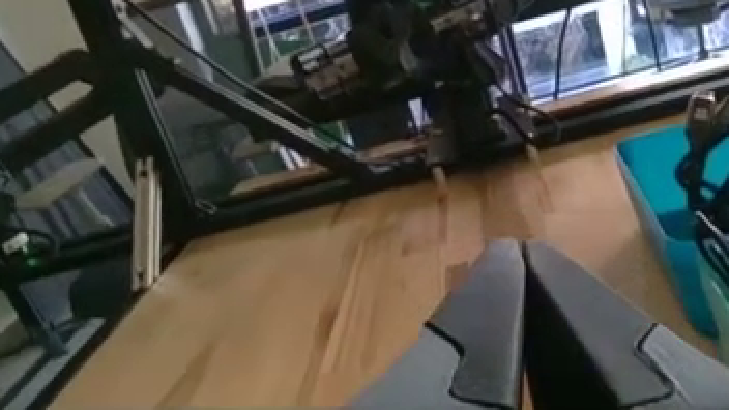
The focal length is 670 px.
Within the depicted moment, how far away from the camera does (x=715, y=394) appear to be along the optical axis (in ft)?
0.189

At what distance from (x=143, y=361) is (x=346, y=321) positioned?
0.178m

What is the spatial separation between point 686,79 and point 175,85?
1.964 feet

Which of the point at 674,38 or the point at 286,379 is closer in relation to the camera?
the point at 286,379

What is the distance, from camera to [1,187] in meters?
0.876

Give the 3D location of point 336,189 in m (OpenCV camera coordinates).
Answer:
(-0.029, -0.019, 0.802)

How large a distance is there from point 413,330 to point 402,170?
316 mm

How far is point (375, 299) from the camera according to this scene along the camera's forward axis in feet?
1.811

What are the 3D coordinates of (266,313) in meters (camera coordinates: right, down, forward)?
(-0.080, 0.091, 0.595)

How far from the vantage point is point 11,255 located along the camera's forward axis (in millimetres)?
903

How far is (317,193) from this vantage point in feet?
2.650

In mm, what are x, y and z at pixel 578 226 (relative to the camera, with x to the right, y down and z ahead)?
(181, 19, 549)

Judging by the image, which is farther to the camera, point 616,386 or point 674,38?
point 674,38

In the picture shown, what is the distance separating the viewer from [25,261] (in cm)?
90.3

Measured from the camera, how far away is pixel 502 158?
751 millimetres

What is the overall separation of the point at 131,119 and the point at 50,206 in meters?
1.133

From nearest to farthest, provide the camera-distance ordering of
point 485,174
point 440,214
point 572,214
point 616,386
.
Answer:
point 616,386 < point 572,214 < point 440,214 < point 485,174

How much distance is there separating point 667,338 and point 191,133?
851mm

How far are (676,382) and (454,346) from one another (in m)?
0.022

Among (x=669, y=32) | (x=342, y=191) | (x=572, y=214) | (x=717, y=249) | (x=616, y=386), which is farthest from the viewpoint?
(x=669, y=32)

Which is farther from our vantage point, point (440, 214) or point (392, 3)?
point (440, 214)

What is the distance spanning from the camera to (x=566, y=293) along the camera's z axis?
0.082 m

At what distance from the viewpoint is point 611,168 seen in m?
0.632
